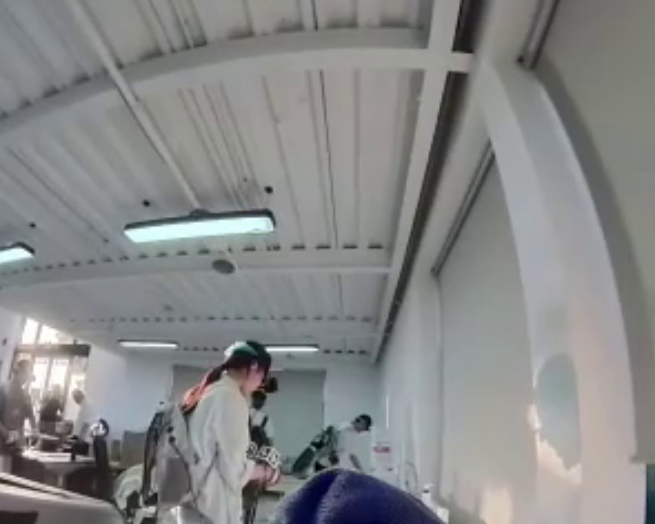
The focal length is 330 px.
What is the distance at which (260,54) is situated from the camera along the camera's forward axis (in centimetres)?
149.7

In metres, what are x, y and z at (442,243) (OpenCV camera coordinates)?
(0.869, -0.165, 2.541)

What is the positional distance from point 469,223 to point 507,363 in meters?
1.028

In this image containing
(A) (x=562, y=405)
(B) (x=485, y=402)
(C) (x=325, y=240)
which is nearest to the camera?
(A) (x=562, y=405)

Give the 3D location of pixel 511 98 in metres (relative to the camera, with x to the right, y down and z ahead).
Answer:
(0.654, -0.623, 1.157)

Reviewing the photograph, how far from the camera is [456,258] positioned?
2353 mm

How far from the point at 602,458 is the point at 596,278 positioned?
455 millimetres

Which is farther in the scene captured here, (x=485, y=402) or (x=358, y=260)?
(x=358, y=260)

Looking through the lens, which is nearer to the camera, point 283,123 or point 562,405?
point 562,405

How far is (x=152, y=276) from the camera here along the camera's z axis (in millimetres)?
3318

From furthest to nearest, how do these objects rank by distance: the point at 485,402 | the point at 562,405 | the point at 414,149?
the point at 414,149
the point at 485,402
the point at 562,405

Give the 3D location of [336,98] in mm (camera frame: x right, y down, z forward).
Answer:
(52, -933, 1934)

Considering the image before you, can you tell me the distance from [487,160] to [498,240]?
1.451ft

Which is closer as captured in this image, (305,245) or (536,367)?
(536,367)

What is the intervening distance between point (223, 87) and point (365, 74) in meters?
0.767

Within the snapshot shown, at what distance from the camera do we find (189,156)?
7.443 ft

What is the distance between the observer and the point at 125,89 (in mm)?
1576

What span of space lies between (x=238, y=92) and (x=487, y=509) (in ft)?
8.317

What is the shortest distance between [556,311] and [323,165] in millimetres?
1878

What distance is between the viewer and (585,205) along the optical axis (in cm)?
88.6

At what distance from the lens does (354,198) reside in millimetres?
2655

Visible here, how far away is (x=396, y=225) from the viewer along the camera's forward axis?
2.905 m

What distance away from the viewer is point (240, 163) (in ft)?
7.729
